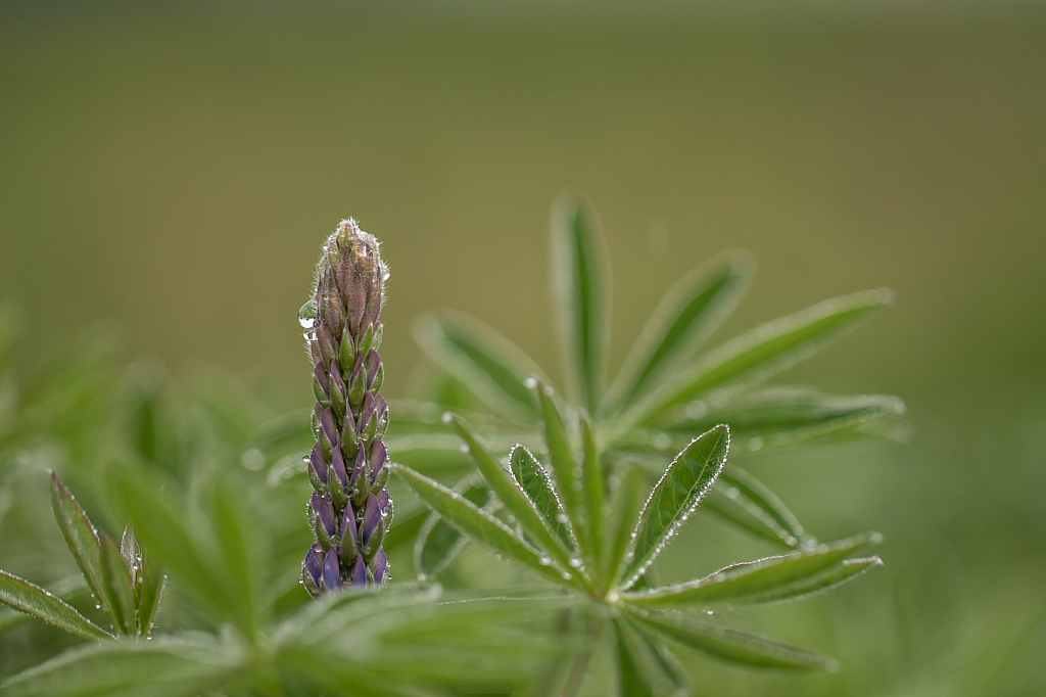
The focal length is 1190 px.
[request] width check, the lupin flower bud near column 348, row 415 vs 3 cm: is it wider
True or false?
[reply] false
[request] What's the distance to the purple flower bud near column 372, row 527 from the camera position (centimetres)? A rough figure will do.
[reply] 20
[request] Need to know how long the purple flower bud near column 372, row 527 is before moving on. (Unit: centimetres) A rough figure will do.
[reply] 1
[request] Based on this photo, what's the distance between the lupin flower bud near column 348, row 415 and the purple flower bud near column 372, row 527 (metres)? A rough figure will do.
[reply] 0.02
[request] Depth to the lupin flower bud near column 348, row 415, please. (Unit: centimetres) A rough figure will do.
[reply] 19
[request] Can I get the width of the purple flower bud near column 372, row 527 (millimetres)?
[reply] 4
